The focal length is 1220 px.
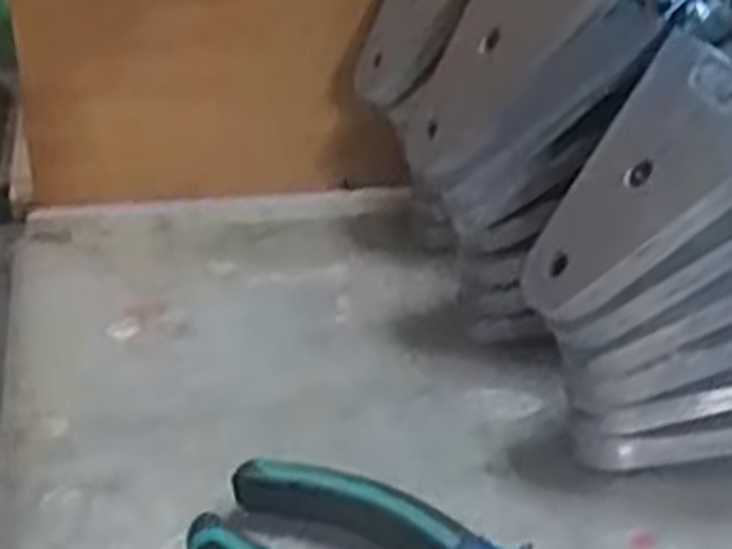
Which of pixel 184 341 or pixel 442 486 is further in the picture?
pixel 184 341

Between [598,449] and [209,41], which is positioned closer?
[598,449]

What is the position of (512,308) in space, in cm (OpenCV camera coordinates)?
(5.3, 1.2, 44.4)

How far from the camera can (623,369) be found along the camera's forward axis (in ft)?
1.23

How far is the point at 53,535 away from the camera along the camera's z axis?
1.183 feet

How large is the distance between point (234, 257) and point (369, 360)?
3.65 inches

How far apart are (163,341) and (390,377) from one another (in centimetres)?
8.5

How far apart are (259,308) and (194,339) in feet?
0.11

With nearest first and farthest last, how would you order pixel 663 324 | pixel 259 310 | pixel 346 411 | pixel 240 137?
pixel 663 324
pixel 346 411
pixel 259 310
pixel 240 137

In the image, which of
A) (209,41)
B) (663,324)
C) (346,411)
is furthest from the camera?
(209,41)

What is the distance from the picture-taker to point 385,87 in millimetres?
487

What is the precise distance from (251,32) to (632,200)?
0.710 ft

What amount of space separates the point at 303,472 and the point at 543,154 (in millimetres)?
141

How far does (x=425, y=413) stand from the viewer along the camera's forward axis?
422mm

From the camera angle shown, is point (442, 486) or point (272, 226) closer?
point (442, 486)

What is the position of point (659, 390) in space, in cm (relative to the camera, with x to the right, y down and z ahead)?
(9.2, 3.6, 37.9)

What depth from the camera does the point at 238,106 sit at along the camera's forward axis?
565 millimetres

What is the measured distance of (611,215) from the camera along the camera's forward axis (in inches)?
14.32

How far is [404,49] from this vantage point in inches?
18.82

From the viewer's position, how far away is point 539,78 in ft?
1.32

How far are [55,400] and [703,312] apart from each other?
0.21 meters

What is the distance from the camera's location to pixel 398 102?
19.03 inches

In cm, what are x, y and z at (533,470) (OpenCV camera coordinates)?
(5.5, 6.4, 39.6)
